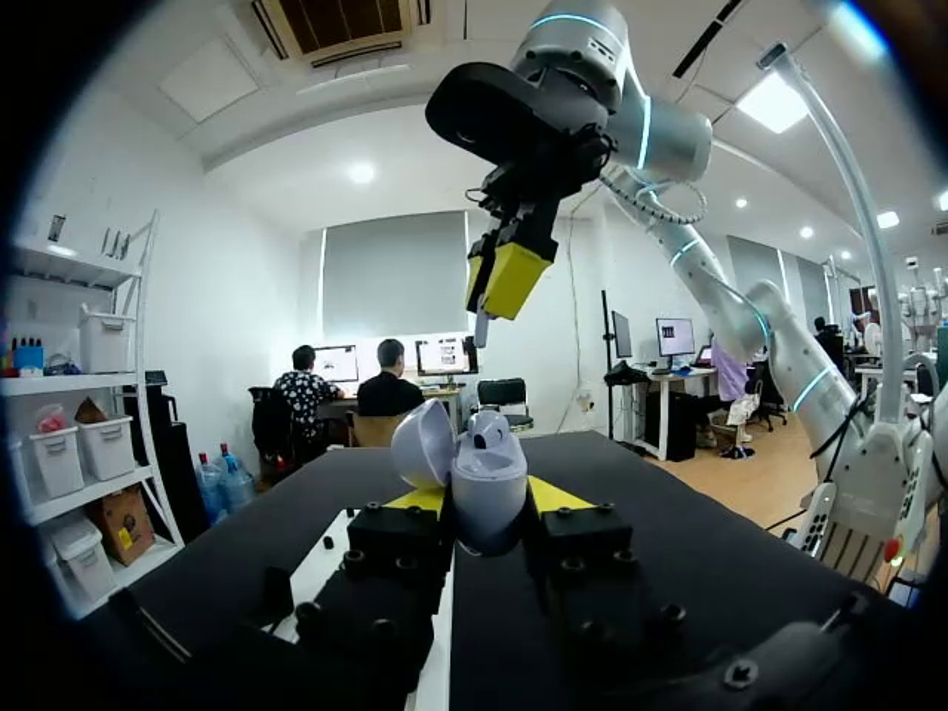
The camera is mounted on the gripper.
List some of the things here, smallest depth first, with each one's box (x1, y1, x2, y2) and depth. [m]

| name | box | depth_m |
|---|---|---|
| black computer tower | [644, 391, 696, 462] | 2.059 |
| black office chair | [477, 378, 533, 433] | 2.080 |
| white desk | [630, 367, 717, 461] | 2.084 |
| computer monitor | [612, 310, 632, 358] | 2.312 |
| computer monitor | [656, 318, 695, 357] | 2.499 |
| computer monitor | [314, 345, 358, 382] | 2.628 |
| computer monitor | [415, 336, 478, 376] | 2.716 |

